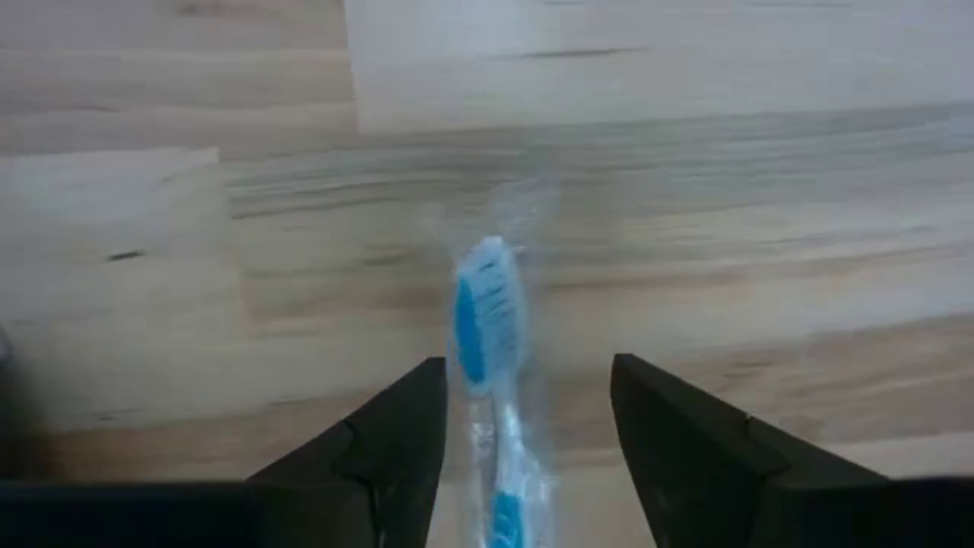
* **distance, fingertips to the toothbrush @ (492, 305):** 16 mm
